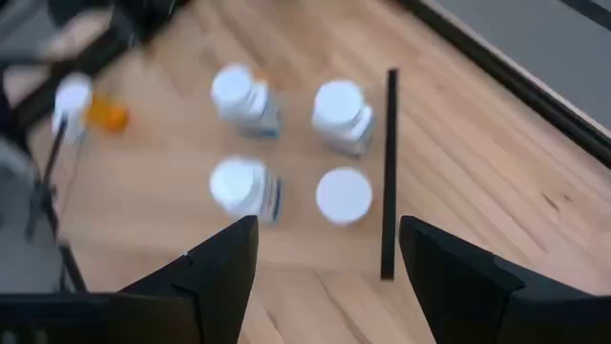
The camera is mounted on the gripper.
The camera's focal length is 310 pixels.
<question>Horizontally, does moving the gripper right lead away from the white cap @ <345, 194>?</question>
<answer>no</answer>
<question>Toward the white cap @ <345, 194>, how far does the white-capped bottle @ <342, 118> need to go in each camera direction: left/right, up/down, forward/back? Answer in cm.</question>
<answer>right by 0.2 cm, then down by 6.2 cm, then forward by 0.0 cm</answer>
